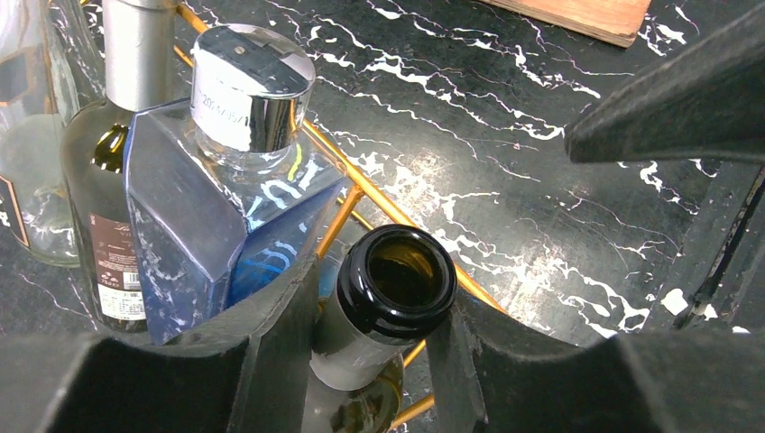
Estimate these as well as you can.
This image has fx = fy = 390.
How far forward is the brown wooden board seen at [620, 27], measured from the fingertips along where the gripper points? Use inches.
11.3 inches
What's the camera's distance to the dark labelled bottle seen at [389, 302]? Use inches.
3.9 inches
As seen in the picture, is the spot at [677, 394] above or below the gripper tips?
below
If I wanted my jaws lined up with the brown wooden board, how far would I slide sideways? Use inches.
9.1 inches right
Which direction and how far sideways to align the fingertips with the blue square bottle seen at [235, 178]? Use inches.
1.6 inches left
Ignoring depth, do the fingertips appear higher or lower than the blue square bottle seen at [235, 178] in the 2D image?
lower
